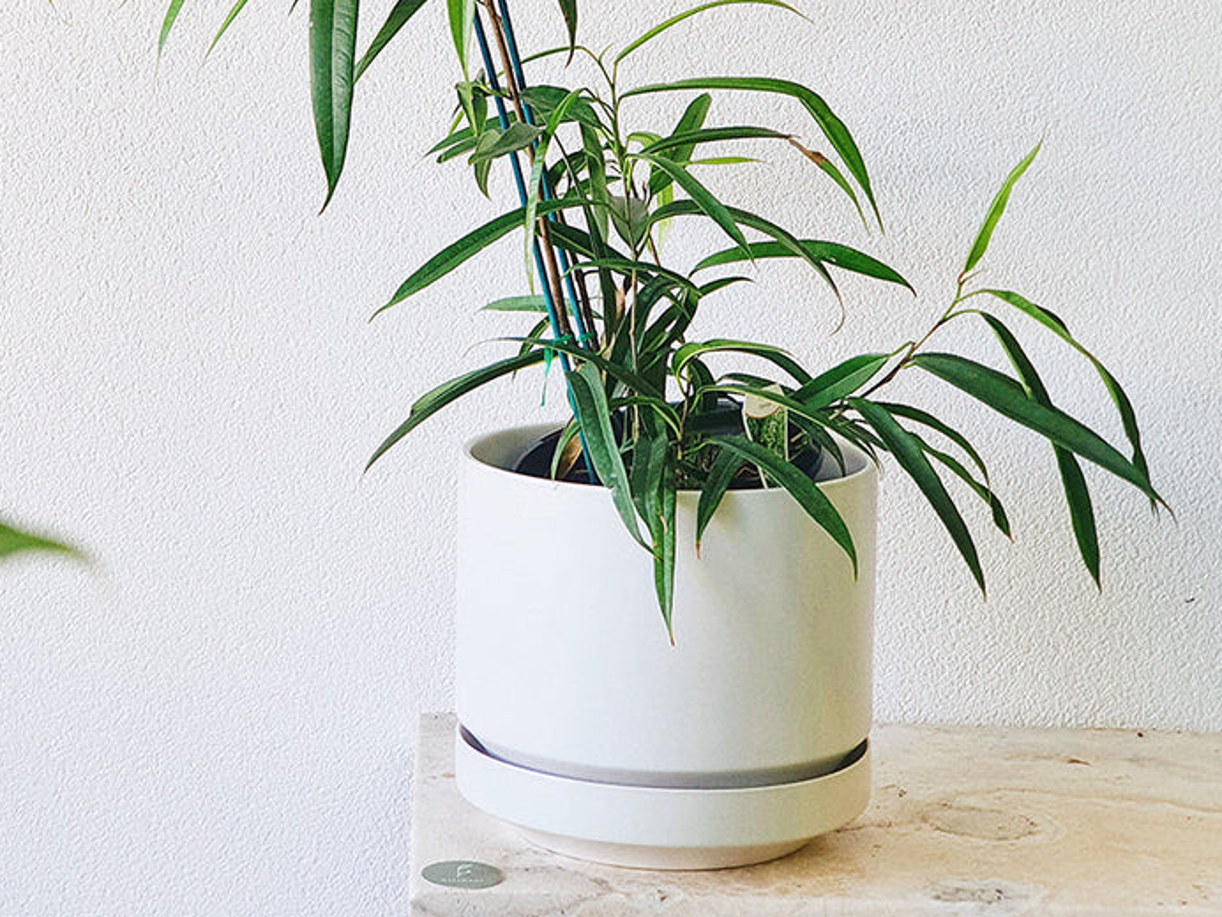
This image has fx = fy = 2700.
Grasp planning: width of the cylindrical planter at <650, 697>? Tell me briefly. The physical width of the cylindrical planter at <650, 697> comes out to 0.19 m.
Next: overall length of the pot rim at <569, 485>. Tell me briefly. Along its longest axis, the pot rim at <569, 485> measures 0.22 m.
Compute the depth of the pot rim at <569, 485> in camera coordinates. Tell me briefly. In camera coordinates, the pot rim at <569, 485> has a depth of 1.34 m.
